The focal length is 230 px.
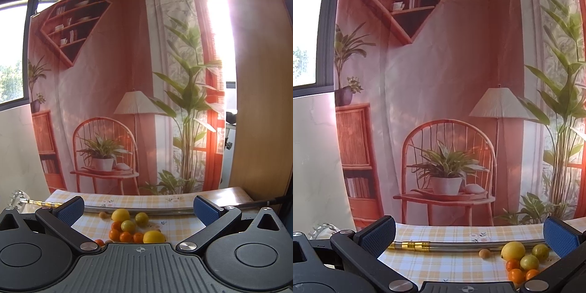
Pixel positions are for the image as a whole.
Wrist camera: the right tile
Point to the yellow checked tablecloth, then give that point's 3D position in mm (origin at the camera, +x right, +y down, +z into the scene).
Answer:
[442,266], at (1, 301, 527)

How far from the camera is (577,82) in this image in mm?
801

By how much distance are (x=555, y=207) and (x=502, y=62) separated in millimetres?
677

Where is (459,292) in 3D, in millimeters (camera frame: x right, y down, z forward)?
(5, 41, 55)

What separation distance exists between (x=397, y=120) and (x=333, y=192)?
67.2cm

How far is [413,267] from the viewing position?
531mm

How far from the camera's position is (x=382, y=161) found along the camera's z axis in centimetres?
102.9

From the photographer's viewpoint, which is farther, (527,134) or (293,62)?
(293,62)

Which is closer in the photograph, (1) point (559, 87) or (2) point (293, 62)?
(1) point (559, 87)

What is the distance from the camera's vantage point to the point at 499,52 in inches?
32.93

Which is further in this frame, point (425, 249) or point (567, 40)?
point (567, 40)

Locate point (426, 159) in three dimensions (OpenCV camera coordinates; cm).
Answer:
(-5.7, 5.6, 99.2)

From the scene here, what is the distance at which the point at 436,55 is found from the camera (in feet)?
2.904

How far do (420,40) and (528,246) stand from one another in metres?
0.847

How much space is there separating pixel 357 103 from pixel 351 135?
15.3 cm

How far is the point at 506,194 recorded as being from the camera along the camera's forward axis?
973mm

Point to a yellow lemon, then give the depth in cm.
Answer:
[513, 250], 50.4 cm

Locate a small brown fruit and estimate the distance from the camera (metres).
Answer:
(484, 253), 0.543 metres

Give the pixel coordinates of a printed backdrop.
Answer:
(460, 93)

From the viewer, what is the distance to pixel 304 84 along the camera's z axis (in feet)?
4.064

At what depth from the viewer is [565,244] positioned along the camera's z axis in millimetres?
95

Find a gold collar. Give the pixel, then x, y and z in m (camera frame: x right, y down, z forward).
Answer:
(460, 245), at (0.053, 0.265, 0.577)
